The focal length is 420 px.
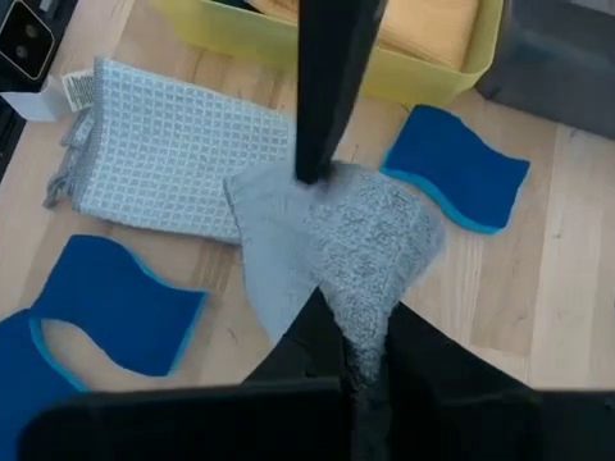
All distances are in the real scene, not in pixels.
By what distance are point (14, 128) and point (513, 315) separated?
41.1cm

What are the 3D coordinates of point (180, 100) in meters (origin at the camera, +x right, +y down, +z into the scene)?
(-0.093, -0.095, 0.304)

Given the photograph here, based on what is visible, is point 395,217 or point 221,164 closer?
point 395,217

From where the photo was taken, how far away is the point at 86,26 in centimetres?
34.3

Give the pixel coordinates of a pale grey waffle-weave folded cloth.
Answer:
(185, 167)

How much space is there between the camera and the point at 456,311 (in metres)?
0.309

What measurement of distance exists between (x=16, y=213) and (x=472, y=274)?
1.143 ft

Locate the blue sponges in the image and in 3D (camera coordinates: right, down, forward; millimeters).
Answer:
(456,163), at (116, -52, 316)

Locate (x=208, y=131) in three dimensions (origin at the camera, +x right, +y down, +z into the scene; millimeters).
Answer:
(-73, -73, 308)

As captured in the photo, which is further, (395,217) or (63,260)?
(63,260)

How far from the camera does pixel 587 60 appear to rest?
0.271 m

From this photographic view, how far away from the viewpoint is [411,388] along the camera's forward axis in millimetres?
66

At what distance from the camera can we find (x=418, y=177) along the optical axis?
1.032 ft

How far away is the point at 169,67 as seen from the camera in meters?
0.339

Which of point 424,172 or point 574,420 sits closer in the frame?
point 574,420

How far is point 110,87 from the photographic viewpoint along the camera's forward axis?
29.3 centimetres

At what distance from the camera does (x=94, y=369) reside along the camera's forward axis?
0.290 meters

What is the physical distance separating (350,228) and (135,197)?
25.4cm

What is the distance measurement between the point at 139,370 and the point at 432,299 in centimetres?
21.4
